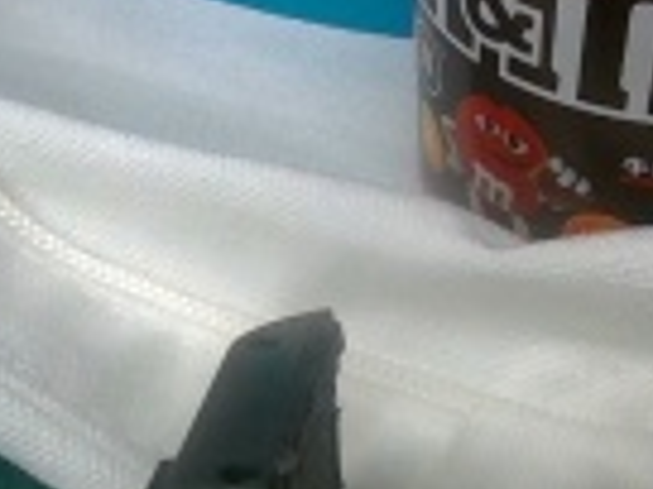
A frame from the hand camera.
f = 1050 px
From the camera, how far is the surface at (x=237, y=457)?
A. 71 mm
B. 119 mm
A
From the camera, how far is the surface at (x=304, y=381)?
A. 40 mm
B. 171 mm
C. 20 mm
D. 83 mm
D
From the camera, how far is the surface at (x=280, y=443)?
A. 158 mm
B. 73 mm
C. 739 mm
D. 342 mm
B
From the camera, how far is the surface at (x=496, y=266)?
A. 45 mm
B. 72 mm
C. 186 mm
D. 116 mm
D
From the camera, how far is the surface at (x=146, y=429)?
A. 218 mm
B. 105 mm
B
From the camera, how far is the surface at (x=453, y=481)?
A. 105 mm
B. 50 mm
A
